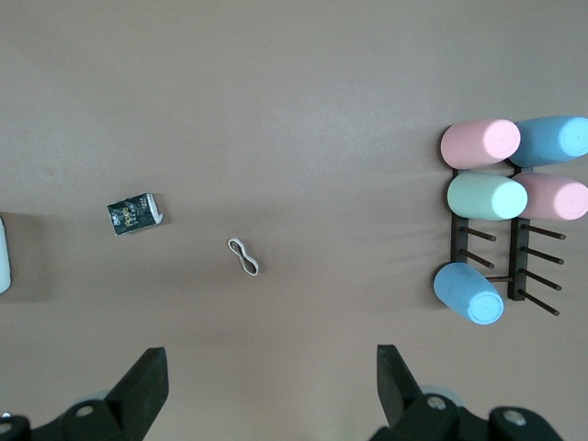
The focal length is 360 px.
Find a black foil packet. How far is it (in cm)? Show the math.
Position in the image: (135, 214)
Endpoints: (111, 221), (157, 206)
Apparent span = √((157 − 111)² + (221 − 206)²) = 48 px
True span ≈ 8.3 cm
Depth = focal length × true span ÷ apparent span = 360 × 8.3 ÷ 48 = 62.3 cm
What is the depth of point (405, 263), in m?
0.632
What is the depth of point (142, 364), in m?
0.131
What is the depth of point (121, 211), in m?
0.598
